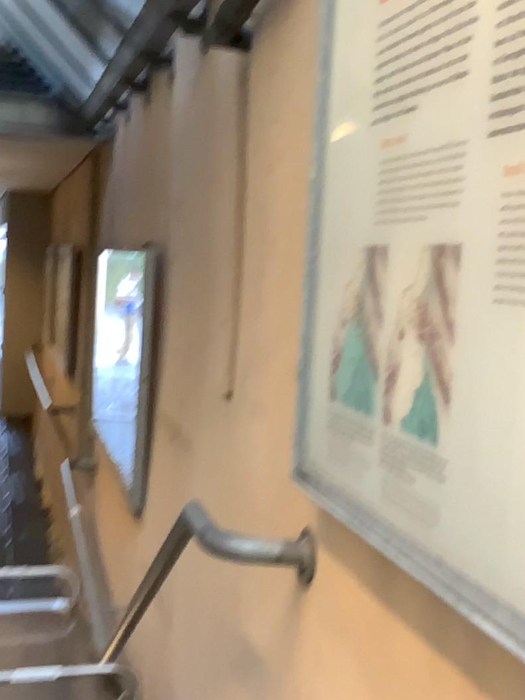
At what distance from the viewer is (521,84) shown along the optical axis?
990mm

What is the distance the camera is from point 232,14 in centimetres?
222

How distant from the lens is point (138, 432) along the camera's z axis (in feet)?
11.6

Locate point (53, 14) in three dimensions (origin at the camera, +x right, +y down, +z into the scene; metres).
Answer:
(-0.74, -1.19, 3.73)

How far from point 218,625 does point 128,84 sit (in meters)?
2.49

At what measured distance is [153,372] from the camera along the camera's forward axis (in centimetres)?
340

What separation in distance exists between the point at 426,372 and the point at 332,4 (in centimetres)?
64

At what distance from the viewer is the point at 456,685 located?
1.16m

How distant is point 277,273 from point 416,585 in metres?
0.87

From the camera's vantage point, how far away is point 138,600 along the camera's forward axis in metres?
2.41

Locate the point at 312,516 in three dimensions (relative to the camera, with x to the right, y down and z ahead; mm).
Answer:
(80, 267, 1713)

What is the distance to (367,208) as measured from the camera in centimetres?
138

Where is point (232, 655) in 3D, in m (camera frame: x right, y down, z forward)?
(-0.06, 0.62, 2.16)

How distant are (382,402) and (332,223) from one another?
319mm

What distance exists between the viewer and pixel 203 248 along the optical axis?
2.77m

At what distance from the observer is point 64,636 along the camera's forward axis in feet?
11.1
